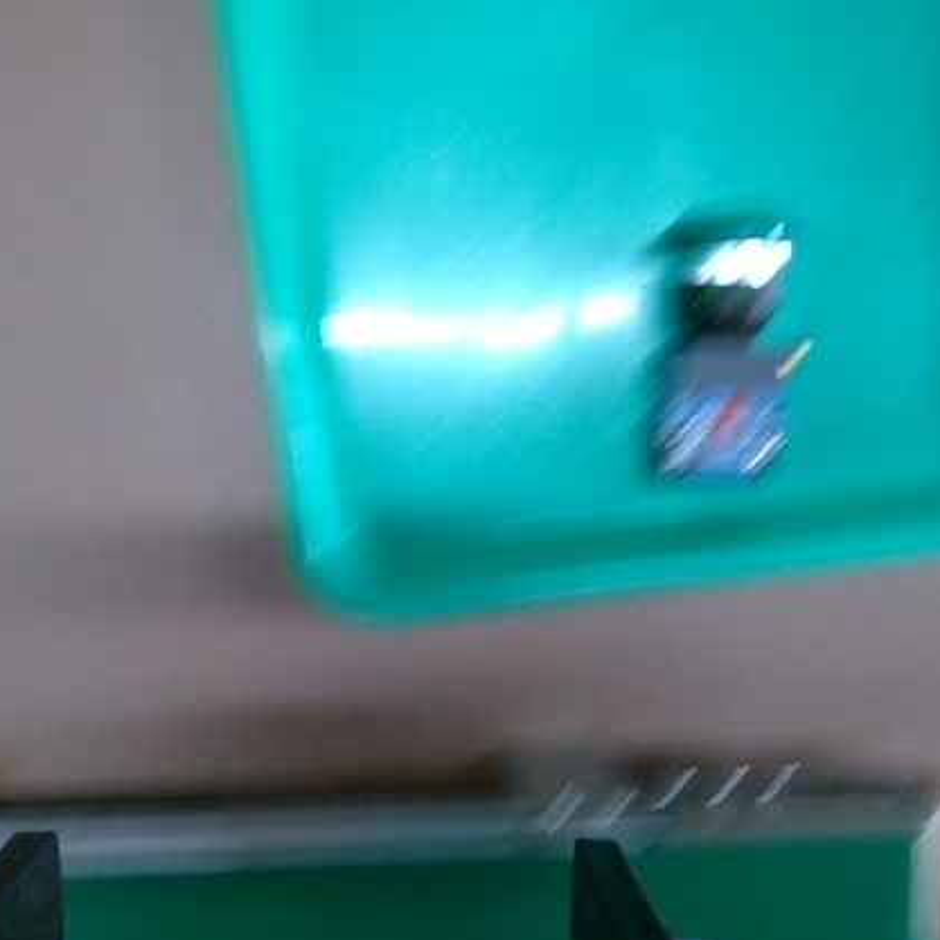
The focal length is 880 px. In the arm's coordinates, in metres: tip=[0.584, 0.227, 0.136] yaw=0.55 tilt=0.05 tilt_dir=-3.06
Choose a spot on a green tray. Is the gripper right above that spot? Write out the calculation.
Green tray: pixel (470, 170)
Where the gripper would land: (365, 678)
Error right in the picture ≈ 0.036 m
Error up in the picture ≈ 0.168 m
Picture right, in the arm's axes = (cos(yaw), sin(yaw)) = (cos(0.55), sin(0.55)) = (0.853, 0.523)
Picture up, in the arm's axes = (-sin(yaw), cos(yaw)) = (-0.523, 0.853)
Move = error right × picture right + error up × picture up = 0.036 × (0.853, 0.523) + 0.168 × (-0.523, 0.853) = (-0.057, 0.162) m
Goal = tip + move = (0.584, 0.227) + (-0.057, 0.162) = (0.527, 0.389) m
Distance to move = √((-0.057)² + 0.162²) = 0.172 m
Lined up (within 0.02 m)? 0.172 ≥ 0.02, so no
